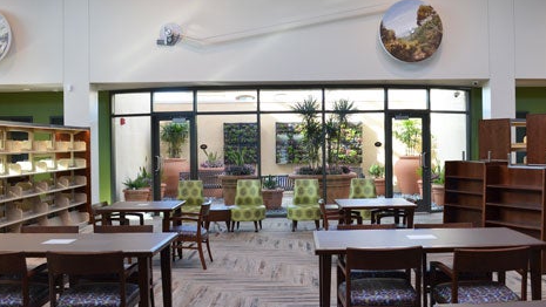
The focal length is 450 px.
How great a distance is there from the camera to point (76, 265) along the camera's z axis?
298cm

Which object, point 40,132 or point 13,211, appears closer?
point 13,211

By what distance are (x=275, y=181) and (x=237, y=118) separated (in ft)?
4.94

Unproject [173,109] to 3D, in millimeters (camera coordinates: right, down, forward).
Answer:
(-2077, -929, 9443)

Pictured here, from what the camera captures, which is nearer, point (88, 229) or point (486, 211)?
point (486, 211)

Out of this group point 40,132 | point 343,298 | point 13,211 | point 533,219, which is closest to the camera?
point 343,298

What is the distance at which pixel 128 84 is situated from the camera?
9.04 m

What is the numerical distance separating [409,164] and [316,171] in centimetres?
199

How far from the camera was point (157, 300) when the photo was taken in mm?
4637

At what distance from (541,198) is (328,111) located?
15.4 ft

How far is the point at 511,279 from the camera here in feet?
16.4

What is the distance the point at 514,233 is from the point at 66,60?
8.16 meters

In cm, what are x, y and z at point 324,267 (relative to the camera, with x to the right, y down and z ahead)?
(38, 84, 329)

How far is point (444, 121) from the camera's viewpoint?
938cm

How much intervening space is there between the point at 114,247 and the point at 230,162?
19.5 ft

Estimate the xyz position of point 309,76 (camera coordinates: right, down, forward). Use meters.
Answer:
(0.70, -1.47, 8.40)

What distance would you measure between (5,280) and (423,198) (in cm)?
762

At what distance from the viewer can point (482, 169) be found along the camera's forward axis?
6146mm

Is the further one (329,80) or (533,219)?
(329,80)

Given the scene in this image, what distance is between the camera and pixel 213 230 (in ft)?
27.0

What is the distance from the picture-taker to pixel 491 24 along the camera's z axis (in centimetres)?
818

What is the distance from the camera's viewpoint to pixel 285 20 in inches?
330

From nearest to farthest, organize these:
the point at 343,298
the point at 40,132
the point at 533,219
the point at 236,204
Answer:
the point at 343,298 < the point at 533,219 < the point at 236,204 < the point at 40,132
